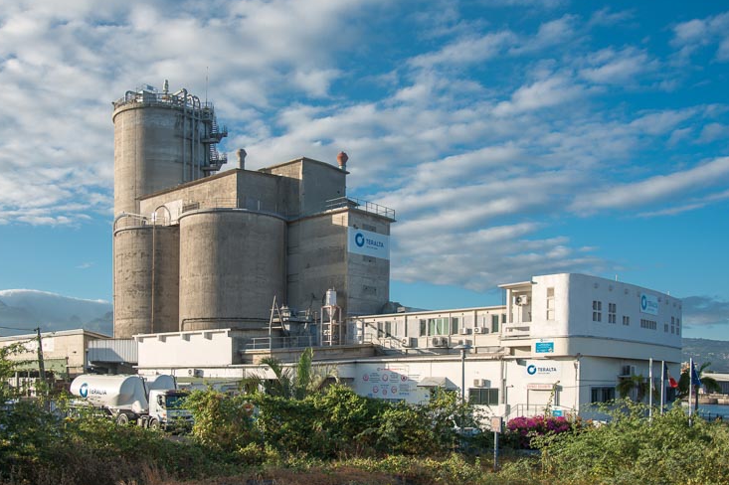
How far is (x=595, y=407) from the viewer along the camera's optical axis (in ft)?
111

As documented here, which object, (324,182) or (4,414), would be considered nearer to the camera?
(4,414)

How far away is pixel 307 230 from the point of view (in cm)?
6120

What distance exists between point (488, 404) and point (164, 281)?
39378mm

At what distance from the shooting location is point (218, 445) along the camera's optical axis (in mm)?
20203

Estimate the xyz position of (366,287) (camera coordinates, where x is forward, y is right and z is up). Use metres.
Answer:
(58.17, 0.15, -3.56)

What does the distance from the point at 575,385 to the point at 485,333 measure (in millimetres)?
9741

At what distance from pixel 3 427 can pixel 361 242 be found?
43.2m

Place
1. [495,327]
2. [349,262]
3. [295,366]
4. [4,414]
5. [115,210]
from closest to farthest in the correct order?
[4,414]
[295,366]
[495,327]
[349,262]
[115,210]

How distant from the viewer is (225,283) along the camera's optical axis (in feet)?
195

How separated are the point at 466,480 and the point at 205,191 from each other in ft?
172

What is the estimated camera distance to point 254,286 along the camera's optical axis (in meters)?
59.9

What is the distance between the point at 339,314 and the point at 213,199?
17.5 metres

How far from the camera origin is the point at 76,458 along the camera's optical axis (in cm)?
1668

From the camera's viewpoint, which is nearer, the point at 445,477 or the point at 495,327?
the point at 445,477

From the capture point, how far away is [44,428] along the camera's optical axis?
16728 mm

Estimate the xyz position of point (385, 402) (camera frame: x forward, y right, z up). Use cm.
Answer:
(2392, 68, -517)

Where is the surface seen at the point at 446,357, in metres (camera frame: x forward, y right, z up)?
(39.91, 4.41, -6.21)

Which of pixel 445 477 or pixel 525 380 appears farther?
pixel 525 380

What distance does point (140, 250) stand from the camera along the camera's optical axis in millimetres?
68649

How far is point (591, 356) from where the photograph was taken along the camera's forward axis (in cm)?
3606

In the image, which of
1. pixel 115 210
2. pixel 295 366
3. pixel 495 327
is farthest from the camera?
pixel 115 210

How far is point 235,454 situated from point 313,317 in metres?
37.8
